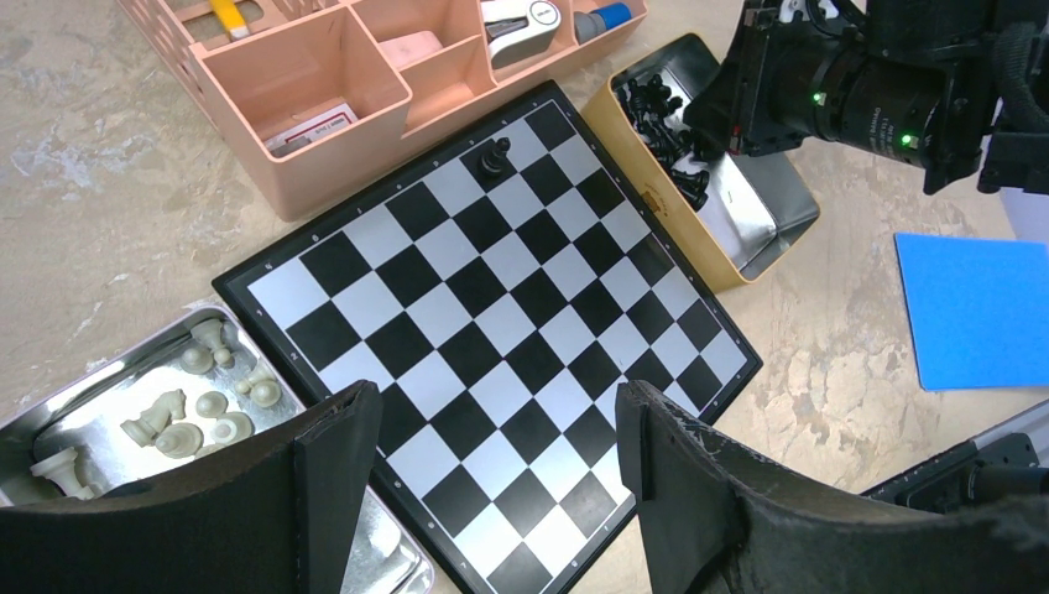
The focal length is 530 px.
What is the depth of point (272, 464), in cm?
8.5
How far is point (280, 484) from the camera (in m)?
0.087
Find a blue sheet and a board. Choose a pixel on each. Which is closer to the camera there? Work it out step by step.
Blue sheet: at (974, 279), depth: about 57.2 cm
Board: at (500, 293), depth: about 35.9 cm
Compare the depths: 35.9 < 57.2
Closer to the camera: board
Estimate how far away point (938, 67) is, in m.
0.251
